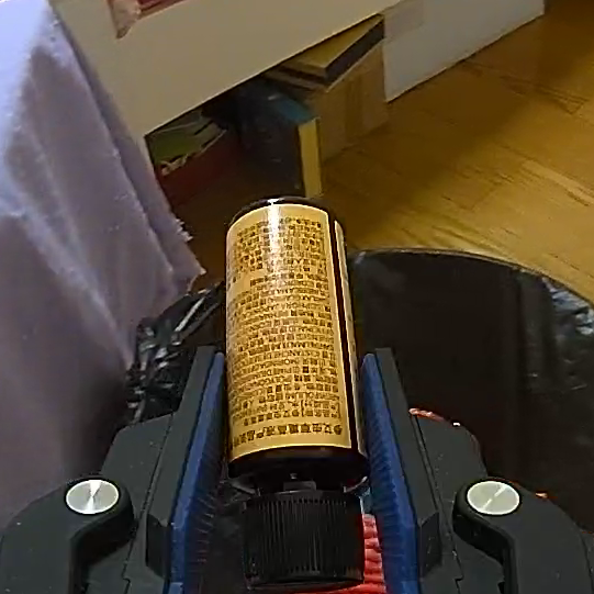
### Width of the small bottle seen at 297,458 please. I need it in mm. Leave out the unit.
21

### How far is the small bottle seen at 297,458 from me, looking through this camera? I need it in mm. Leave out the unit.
100

